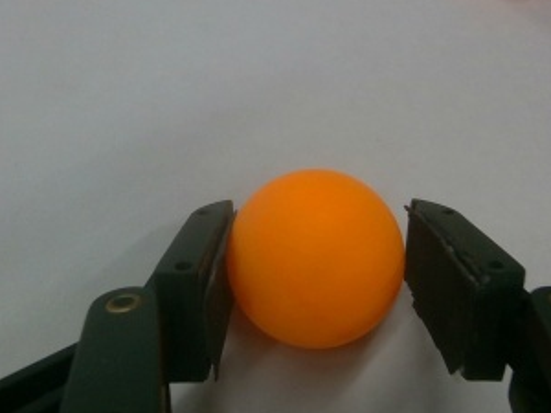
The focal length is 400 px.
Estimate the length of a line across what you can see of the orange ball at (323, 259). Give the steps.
Real size ≈ 3.7 cm
Edges: (226, 259), (404, 259)
Size in the image = 404 − 226 = 178 px
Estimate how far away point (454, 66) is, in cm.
16.8
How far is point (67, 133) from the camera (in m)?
0.131
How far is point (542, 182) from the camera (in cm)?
13.9
